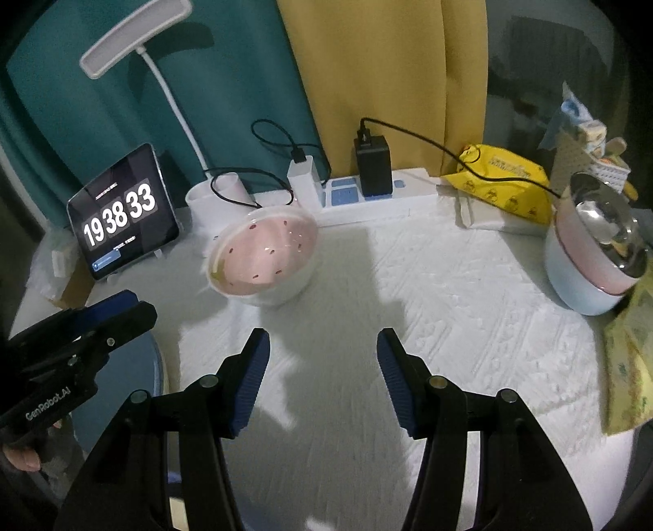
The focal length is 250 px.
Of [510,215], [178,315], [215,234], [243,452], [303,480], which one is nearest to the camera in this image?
[303,480]

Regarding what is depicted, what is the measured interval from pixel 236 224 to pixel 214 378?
8.68 inches

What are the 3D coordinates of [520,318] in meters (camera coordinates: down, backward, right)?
(0.050, -0.177, 0.184)

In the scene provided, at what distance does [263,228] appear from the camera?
0.280 meters

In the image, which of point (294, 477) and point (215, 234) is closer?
point (294, 477)

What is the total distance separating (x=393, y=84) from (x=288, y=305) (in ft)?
0.863

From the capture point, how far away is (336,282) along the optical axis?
0.256 metres

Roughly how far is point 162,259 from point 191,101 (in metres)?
0.246

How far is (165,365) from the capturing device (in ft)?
0.705

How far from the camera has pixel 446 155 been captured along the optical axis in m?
0.283

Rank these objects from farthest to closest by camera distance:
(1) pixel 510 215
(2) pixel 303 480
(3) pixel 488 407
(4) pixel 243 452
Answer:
(1) pixel 510 215, (4) pixel 243 452, (2) pixel 303 480, (3) pixel 488 407

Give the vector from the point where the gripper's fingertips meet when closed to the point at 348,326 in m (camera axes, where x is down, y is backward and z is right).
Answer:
(0.019, -0.092, 0.021)

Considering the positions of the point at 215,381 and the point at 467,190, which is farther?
the point at 467,190

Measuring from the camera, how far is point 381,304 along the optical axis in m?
0.228

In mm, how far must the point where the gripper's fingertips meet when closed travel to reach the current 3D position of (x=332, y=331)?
96

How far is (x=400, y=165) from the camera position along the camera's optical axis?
1.016 feet

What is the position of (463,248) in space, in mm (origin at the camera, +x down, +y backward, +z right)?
(-18, -243, 152)

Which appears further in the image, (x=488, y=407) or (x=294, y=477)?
(x=294, y=477)

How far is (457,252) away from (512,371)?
0.138 metres

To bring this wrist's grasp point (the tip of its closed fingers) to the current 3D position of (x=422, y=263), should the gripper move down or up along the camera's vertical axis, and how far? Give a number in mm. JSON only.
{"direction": "up", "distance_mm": 38}

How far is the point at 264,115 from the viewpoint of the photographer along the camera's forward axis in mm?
288

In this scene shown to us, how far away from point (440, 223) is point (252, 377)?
10.43 inches

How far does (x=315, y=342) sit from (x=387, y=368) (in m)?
0.126

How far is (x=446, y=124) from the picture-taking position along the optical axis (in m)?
0.247

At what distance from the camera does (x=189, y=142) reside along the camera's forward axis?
0.954 ft

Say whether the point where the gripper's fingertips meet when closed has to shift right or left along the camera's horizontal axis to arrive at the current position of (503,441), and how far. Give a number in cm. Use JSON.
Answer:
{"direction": "right", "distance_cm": 5.0}

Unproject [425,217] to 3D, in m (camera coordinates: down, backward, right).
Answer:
(-0.058, -0.283, 0.124)
